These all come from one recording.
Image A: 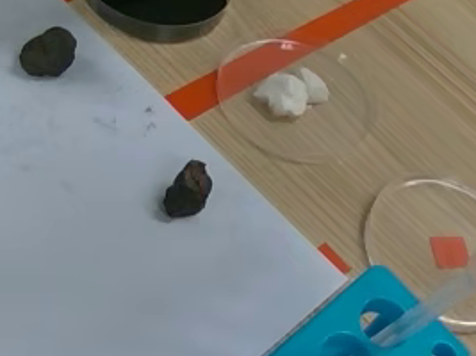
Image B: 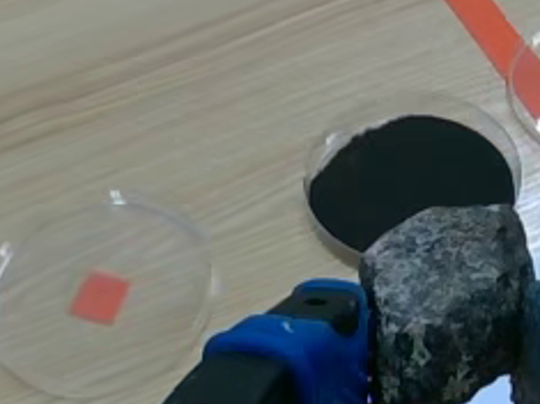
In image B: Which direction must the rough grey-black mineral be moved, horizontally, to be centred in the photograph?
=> left
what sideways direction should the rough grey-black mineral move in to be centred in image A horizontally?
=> right
